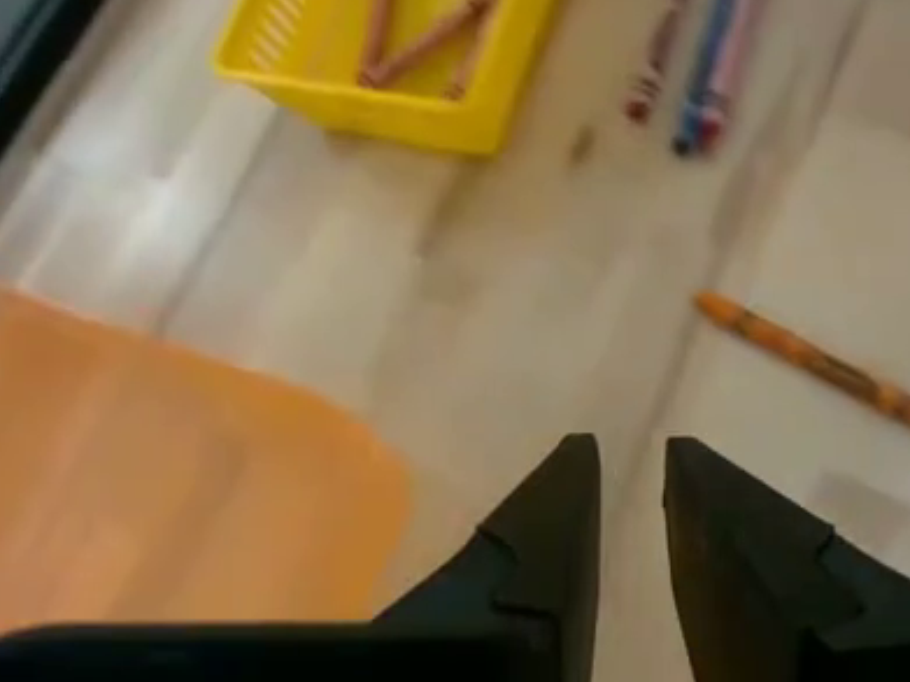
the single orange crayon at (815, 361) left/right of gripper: Right
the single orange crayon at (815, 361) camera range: 260 mm
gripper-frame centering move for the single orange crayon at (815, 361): 76 mm right / 41 mm down
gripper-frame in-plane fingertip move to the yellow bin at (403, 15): 85 mm left / 77 mm up
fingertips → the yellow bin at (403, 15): 298 mm
